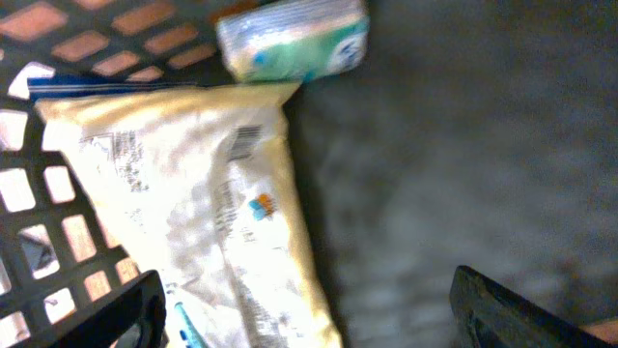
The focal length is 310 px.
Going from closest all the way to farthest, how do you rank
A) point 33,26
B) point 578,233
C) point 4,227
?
point 33,26 < point 4,227 < point 578,233

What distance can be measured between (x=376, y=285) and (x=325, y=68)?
0.144 meters

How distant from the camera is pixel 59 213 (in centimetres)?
17.9

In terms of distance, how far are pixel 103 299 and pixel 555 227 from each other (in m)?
0.241

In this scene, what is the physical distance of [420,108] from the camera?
20.7cm

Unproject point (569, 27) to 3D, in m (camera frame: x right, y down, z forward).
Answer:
(0.161, -0.091, 0.193)

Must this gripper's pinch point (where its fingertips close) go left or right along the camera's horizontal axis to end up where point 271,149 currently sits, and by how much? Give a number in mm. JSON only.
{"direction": "left", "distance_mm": 23}

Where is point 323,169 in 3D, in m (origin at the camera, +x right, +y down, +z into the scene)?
(0.009, -0.004, 0.210)

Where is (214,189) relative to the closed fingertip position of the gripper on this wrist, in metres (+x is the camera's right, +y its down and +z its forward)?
(-0.054, -0.025, 0.086)

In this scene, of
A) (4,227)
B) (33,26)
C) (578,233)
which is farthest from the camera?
(578,233)

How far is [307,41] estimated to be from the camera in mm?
161

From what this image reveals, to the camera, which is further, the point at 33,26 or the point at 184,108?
the point at 184,108

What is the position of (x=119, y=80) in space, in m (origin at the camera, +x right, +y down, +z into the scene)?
(-0.117, -0.057, 0.189)

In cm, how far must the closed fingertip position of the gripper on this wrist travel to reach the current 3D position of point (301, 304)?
10.9

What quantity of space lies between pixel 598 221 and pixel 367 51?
0.182m

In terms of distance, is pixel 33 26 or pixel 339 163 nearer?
pixel 33 26

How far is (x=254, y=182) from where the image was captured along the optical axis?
7.38 inches

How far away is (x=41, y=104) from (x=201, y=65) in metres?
0.090

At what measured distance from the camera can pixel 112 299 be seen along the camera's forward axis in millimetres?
73

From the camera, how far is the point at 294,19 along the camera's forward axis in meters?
0.160

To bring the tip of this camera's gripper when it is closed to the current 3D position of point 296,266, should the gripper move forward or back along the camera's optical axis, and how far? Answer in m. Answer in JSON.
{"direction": "forward", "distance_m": 0.097}

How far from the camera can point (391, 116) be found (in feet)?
0.683

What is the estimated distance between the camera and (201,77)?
204mm

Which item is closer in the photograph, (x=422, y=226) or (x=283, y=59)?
(x=283, y=59)

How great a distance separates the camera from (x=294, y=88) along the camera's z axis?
199mm

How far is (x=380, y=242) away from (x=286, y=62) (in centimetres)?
12.8

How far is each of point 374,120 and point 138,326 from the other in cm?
17.2
